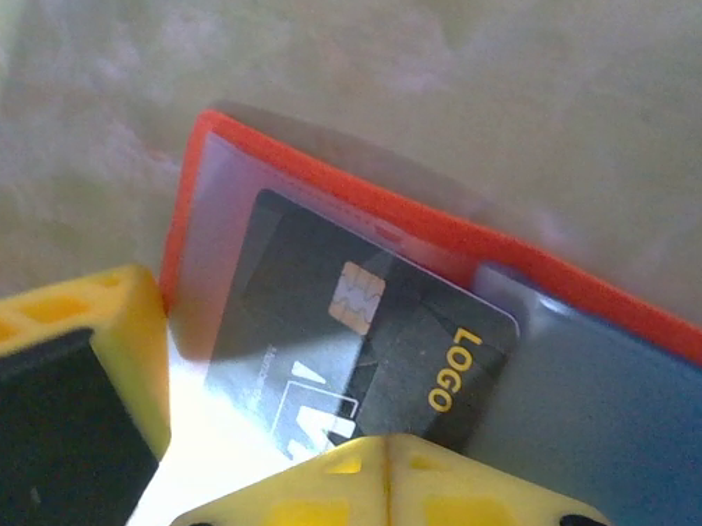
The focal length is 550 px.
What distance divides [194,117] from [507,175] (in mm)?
72

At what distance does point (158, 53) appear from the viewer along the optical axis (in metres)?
0.126

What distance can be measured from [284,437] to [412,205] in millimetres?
59

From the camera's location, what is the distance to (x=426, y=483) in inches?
2.87

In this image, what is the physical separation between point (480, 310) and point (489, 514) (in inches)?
1.26

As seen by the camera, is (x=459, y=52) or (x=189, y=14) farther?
(x=189, y=14)

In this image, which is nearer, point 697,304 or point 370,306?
point 697,304

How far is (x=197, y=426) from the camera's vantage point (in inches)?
5.30

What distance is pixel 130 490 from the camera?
10.6 centimetres

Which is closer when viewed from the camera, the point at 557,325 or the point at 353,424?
the point at 557,325

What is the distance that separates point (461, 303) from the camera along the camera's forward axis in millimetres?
92

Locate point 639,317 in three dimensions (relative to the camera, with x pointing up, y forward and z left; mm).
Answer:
(-8, 80, -44)

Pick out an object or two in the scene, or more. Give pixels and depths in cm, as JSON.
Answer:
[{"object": "card holder", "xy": [345, 186], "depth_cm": 10.3}]

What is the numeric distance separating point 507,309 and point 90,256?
0.114m

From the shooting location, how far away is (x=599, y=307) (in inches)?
3.27

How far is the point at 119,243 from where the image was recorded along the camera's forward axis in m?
0.142

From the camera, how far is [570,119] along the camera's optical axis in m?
0.082

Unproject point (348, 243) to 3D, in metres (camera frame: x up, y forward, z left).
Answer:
(0.004, 0.103, 0.000)
